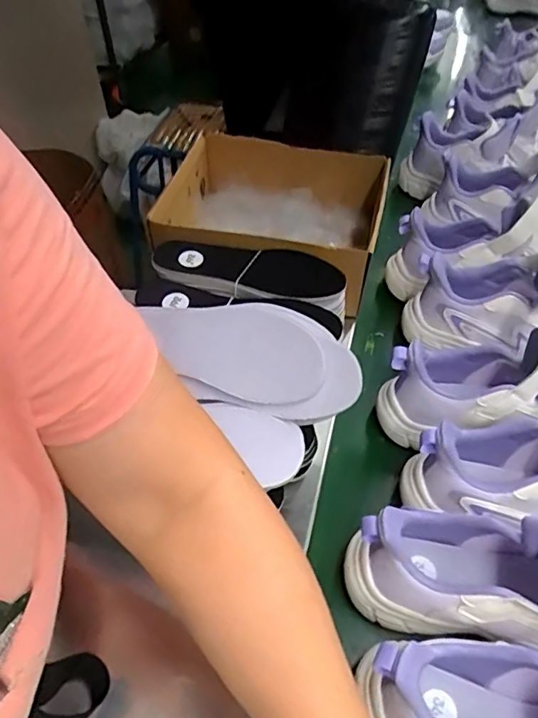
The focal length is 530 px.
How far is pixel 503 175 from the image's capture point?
0.70 meters

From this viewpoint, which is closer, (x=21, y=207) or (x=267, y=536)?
(x=21, y=207)

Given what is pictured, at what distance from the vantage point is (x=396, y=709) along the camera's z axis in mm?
346

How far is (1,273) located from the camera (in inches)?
7.38

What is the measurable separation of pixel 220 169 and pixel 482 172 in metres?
0.37

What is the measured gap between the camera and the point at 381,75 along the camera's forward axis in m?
0.64

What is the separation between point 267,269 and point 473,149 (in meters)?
0.35

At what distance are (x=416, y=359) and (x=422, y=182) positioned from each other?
41.2 cm

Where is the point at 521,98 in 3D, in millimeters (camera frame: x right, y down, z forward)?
(368, -380, 772)

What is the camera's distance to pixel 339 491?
60.7cm

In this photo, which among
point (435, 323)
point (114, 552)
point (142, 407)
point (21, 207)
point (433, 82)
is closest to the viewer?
point (21, 207)

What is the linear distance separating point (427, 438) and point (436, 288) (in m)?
0.21

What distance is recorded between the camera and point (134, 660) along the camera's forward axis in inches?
20.24

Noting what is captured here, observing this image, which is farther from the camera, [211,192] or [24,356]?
[211,192]

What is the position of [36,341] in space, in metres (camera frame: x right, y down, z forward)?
(-0.089, -0.007, 0.203)

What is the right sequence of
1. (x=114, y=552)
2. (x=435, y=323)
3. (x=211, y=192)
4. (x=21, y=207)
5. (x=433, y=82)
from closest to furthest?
1. (x=21, y=207)
2. (x=114, y=552)
3. (x=435, y=323)
4. (x=211, y=192)
5. (x=433, y=82)

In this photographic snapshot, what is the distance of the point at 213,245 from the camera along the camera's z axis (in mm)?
598

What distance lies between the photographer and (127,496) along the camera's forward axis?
0.25 m

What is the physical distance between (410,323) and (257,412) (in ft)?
0.91

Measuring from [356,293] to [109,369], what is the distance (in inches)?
16.07

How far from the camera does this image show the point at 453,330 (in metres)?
0.59

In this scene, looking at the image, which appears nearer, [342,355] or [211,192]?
[342,355]

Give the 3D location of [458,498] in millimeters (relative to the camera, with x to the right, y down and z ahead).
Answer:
(161, 118, 449)
